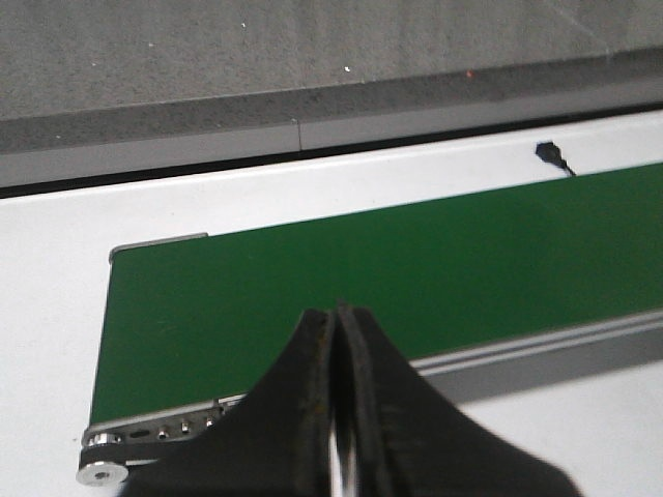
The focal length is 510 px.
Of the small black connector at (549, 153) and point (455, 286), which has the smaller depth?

point (455, 286)

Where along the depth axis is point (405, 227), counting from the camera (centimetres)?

43.0

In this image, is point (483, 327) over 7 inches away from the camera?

Yes.

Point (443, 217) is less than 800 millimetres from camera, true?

Yes.

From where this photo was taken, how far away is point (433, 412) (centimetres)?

7.4

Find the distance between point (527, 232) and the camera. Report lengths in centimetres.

42.2

